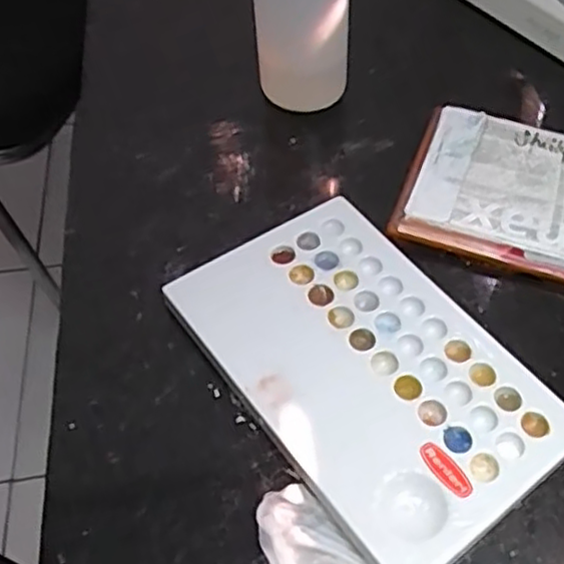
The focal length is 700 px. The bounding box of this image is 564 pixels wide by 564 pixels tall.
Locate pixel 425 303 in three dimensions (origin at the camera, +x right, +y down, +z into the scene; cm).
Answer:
(6.0, 0.9, 28.7)

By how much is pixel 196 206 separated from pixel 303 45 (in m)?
0.095

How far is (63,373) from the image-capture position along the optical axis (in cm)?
28.5

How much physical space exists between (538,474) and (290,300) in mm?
118

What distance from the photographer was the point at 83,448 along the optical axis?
266 millimetres

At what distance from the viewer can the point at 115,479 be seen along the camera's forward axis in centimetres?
25.9

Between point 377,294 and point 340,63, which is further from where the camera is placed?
point 340,63

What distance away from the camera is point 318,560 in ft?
0.763

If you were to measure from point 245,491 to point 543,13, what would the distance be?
329mm

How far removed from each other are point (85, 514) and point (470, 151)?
232 millimetres

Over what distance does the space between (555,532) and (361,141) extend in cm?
21.2

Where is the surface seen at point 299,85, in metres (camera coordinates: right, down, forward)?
(0.009, -0.102, 0.362)

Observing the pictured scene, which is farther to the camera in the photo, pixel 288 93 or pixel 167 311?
pixel 288 93

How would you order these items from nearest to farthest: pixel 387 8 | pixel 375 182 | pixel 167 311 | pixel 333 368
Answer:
1. pixel 333 368
2. pixel 167 311
3. pixel 375 182
4. pixel 387 8

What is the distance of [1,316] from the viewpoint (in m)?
1.167

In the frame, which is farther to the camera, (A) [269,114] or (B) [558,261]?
(A) [269,114]

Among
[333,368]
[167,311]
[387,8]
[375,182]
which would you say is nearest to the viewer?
[333,368]

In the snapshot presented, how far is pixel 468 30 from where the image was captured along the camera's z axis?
0.422 meters

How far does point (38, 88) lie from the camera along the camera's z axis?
35.18 inches

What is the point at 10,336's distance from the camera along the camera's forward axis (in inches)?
46.31

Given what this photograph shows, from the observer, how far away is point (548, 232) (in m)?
0.304

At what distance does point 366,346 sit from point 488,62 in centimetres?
22.6

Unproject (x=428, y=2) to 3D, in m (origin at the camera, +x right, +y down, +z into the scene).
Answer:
(0.095, -0.181, 0.442)
